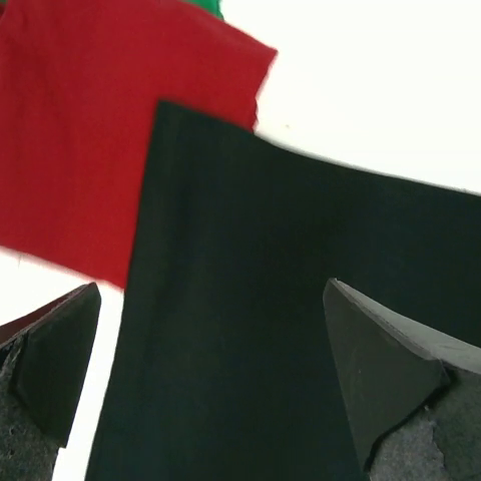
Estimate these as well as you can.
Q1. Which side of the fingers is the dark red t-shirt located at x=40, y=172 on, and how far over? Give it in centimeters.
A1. Left 12.8 cm.

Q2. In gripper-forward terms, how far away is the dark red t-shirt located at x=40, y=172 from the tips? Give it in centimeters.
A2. ~14.5 cm.

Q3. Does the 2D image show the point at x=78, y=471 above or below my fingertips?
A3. Below.

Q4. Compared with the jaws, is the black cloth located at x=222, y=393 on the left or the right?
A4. Right.

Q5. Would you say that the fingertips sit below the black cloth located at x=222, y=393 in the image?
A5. No.

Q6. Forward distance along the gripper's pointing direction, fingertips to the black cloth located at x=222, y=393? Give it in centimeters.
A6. ~4.1 cm.

